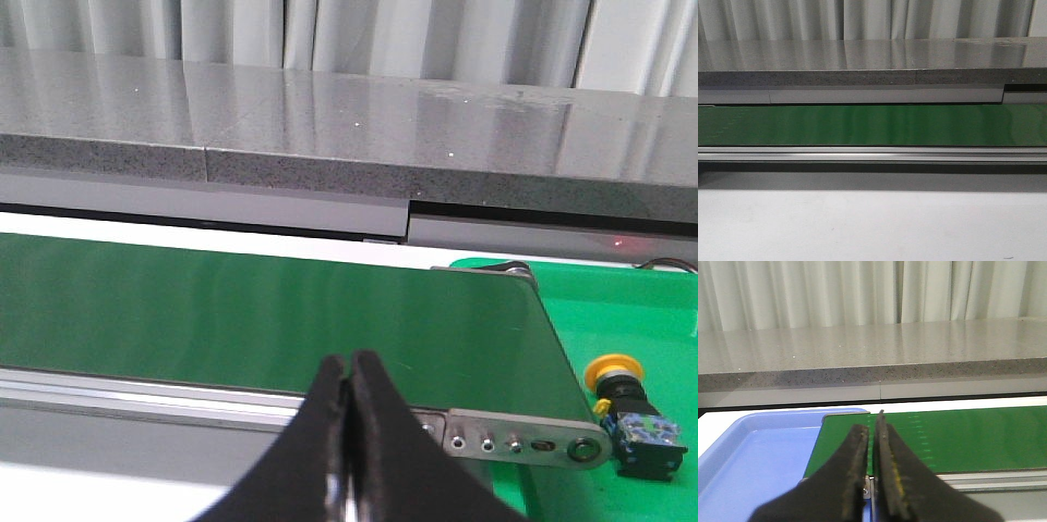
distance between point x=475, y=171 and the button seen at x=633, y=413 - 28.2 cm
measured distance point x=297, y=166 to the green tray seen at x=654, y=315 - 36.6 cm
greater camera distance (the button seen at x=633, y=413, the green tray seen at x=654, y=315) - the green tray
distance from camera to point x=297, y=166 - 56.1 cm
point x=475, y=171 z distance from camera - 54.6 cm
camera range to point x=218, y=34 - 113.9 cm
